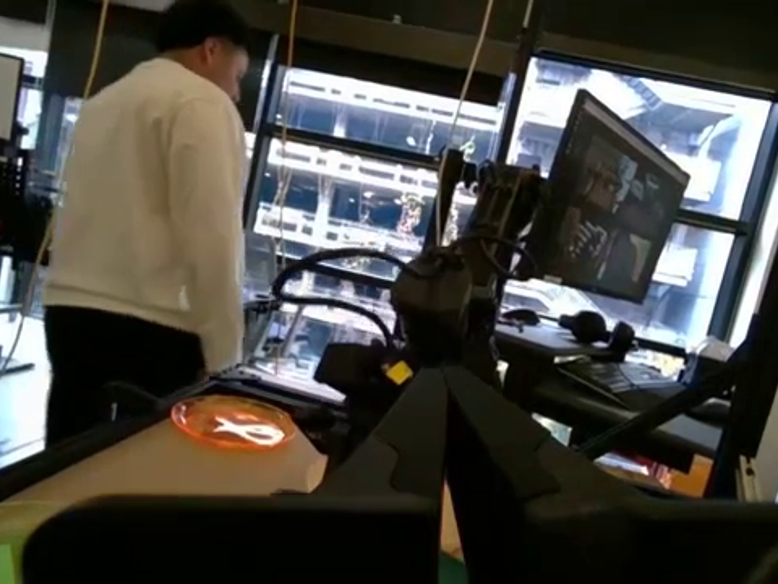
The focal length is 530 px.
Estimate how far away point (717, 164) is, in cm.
315.3
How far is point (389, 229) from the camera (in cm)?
328.9
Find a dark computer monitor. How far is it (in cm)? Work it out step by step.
Location: (616, 200)
Endpoints: (580, 288), (634, 130)
Size in pixels = √((634 − 580)² + (288 − 130)²) = 167 px
True size ≈ 34.9 cm
Depth = focal length × true size ÷ size in pixels = 530 × 34.9 ÷ 167 = 110.8 cm
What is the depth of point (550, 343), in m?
1.114
